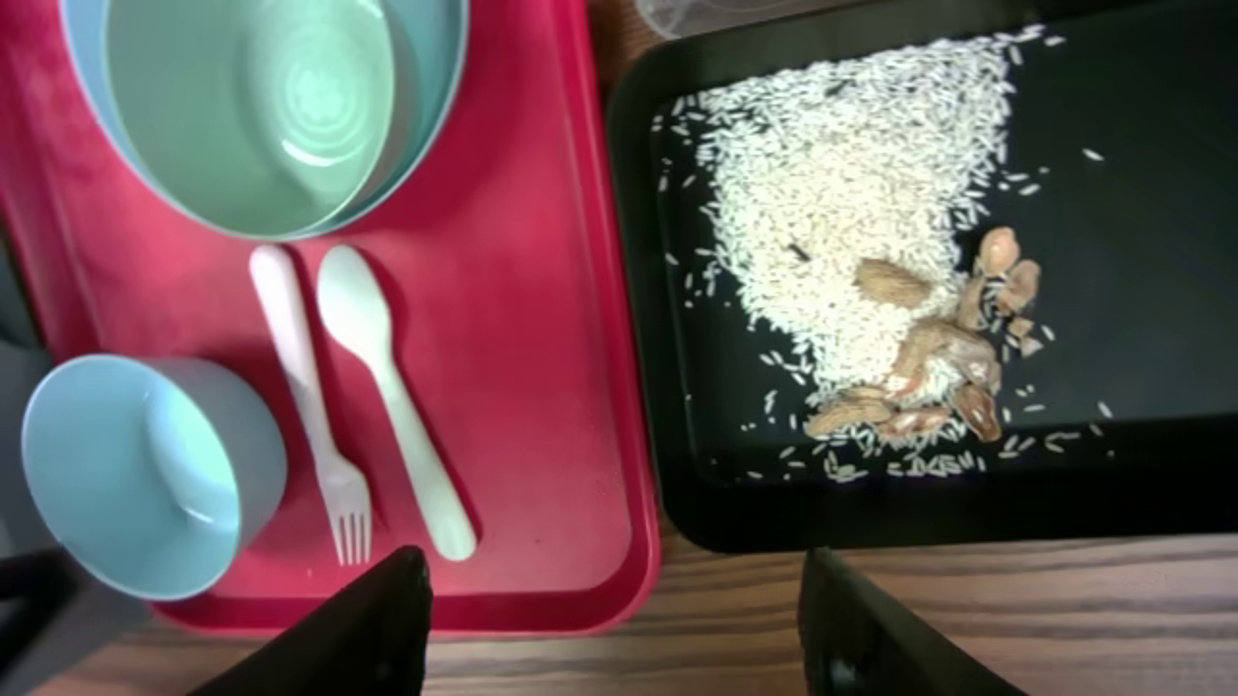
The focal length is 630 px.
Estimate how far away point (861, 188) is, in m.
0.234
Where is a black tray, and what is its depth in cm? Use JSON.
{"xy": [1128, 223], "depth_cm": 22.2}
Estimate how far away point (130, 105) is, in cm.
24.2
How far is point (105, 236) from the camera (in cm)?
31.1
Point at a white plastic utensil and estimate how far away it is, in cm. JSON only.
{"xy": [354, 310], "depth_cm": 28.4}
